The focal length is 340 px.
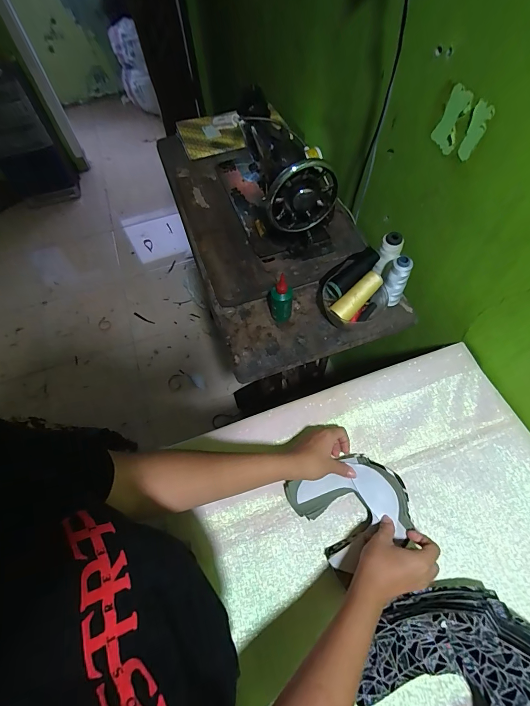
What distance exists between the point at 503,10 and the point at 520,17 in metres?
0.029

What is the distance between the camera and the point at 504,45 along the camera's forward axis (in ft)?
1.376

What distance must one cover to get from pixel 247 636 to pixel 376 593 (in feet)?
0.632

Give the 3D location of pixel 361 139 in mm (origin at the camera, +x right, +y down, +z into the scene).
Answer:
(231, -510, 804)

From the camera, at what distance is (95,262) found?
6.201 feet

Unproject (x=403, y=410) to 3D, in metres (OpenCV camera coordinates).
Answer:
(0.239, 0.099, 0.581)

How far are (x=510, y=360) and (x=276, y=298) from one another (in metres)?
0.405

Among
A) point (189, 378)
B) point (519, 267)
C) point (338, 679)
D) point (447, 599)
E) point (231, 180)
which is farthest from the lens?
point (189, 378)

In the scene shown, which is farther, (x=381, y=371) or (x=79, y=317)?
(x=79, y=317)

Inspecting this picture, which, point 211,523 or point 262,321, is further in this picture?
point 262,321

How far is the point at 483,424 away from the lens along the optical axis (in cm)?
56.6

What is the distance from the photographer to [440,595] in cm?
43.0

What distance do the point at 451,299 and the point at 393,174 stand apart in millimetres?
284

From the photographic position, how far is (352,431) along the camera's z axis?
1.852ft

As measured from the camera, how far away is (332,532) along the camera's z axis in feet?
1.642

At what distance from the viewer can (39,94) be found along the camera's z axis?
1.748 m

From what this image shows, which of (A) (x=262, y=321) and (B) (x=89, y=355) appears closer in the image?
(A) (x=262, y=321)

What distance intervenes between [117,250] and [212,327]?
801 millimetres

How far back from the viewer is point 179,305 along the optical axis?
1.648 meters

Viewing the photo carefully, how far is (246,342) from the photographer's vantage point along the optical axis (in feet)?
2.233

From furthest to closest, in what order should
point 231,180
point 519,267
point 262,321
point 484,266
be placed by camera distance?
point 231,180 > point 262,321 > point 484,266 > point 519,267

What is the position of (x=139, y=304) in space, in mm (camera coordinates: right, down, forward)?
(-609, -234, 1631)

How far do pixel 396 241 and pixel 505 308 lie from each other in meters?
0.219
